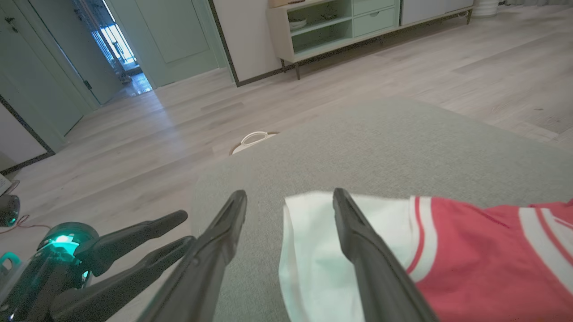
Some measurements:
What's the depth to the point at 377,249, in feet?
0.2ft.
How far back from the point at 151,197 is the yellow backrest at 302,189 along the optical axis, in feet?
Can't see any yellow backrest.
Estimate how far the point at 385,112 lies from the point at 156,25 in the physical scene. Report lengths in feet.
9.6ft.
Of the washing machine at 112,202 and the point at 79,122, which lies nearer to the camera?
Can't see any washing machine.
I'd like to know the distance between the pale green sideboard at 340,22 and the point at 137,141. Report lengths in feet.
6.1ft.
